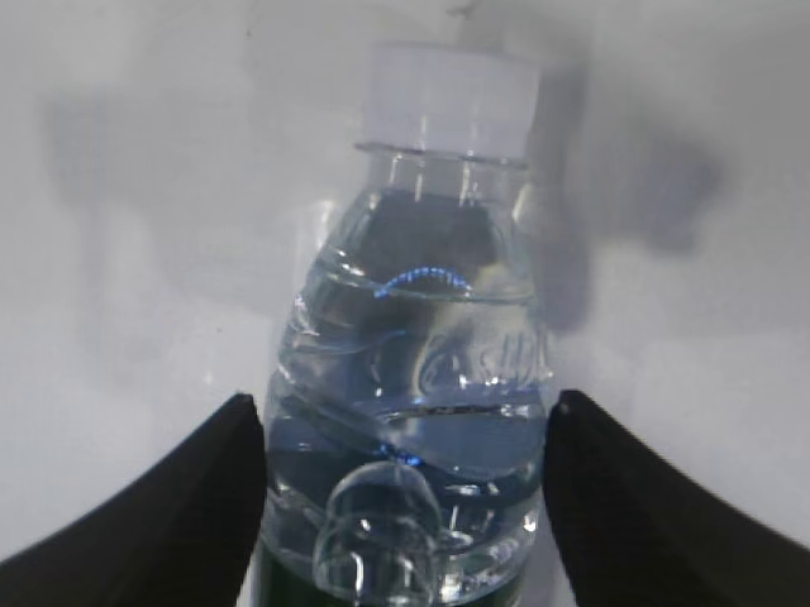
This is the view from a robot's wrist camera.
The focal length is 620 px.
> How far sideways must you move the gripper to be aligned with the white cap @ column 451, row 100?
right by 1.3 cm
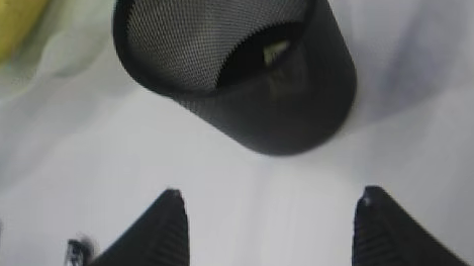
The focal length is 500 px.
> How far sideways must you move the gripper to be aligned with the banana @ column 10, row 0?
left by 15.9 cm
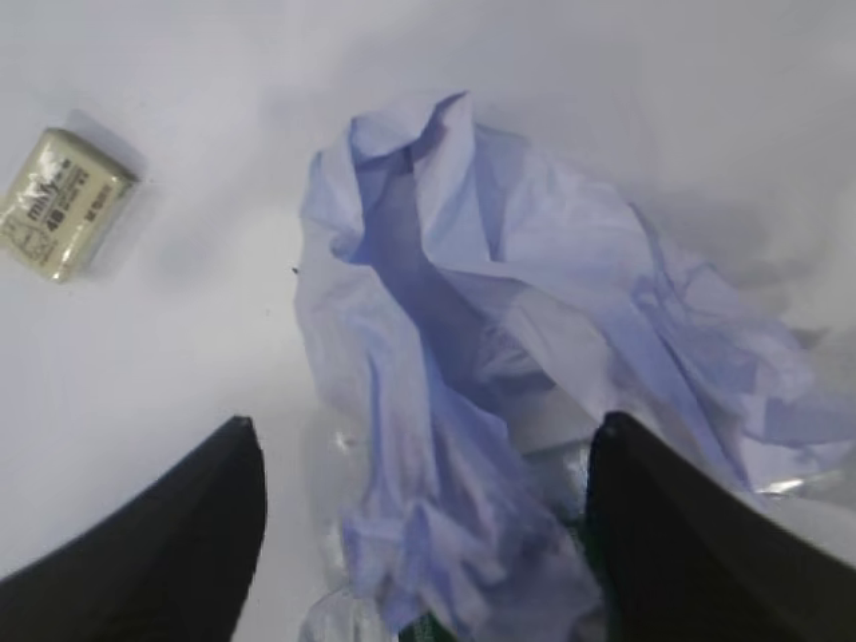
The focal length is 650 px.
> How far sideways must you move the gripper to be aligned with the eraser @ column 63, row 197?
left by 8.7 cm
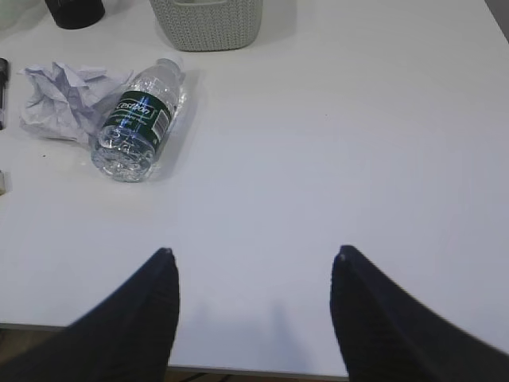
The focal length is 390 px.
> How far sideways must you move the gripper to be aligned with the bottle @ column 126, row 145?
left by 11.9 cm
